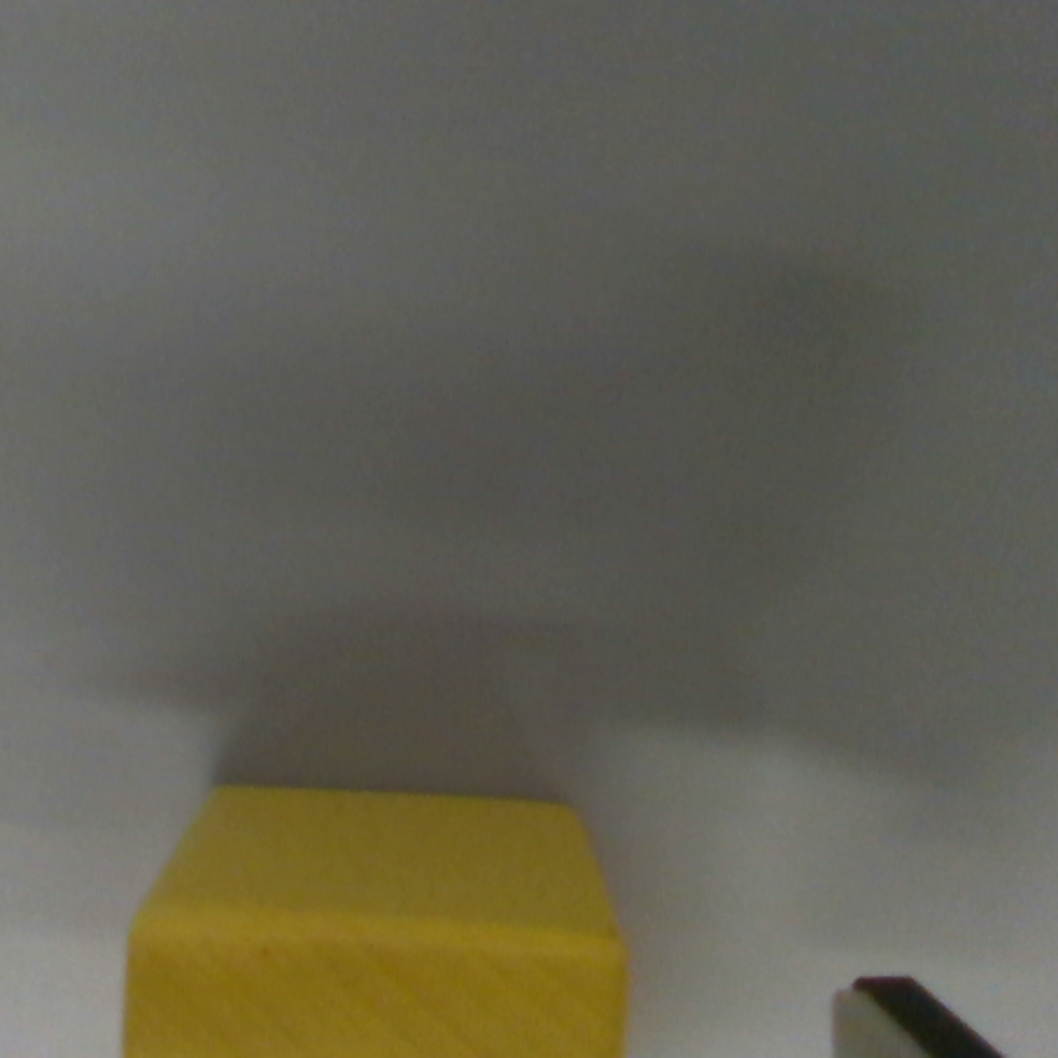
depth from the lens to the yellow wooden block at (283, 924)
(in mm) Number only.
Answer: 122
